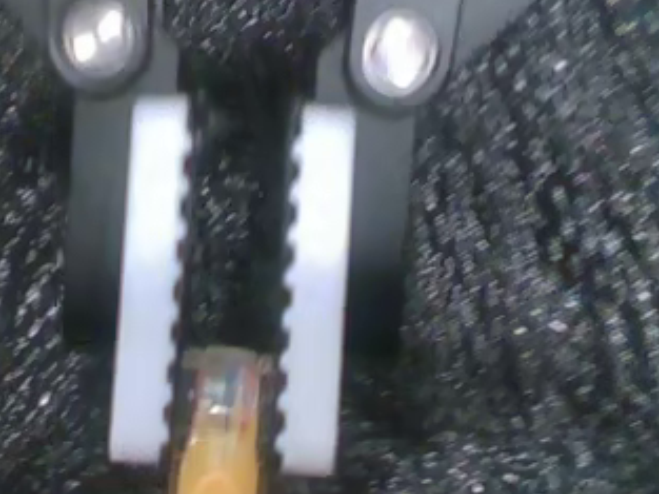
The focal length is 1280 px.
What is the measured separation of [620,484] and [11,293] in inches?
8.94

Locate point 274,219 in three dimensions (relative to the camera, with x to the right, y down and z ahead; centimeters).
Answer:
(-2.0, -1.0, 47.5)

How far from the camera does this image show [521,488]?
45.5 centimetres

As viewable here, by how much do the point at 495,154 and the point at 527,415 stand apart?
0.096 meters

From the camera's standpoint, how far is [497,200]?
0.479 m

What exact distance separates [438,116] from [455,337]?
0.273 feet

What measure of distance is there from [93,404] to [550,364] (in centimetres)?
16.4

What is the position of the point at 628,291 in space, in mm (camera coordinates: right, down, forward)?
(106, 16, 472)

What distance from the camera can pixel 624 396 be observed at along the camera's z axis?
1.522ft

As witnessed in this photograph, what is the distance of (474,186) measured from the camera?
48.0 centimetres

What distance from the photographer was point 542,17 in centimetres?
49.5

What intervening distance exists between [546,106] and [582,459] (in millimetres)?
130

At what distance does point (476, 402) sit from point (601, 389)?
0.142 ft

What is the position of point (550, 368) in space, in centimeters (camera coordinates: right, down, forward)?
(7.8, 4.4, 46.6)

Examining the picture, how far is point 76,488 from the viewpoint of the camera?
45.0 centimetres

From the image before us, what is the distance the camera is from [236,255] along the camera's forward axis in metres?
0.471

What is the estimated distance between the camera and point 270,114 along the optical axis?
19.05 inches

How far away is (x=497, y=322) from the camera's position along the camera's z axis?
1.540 ft
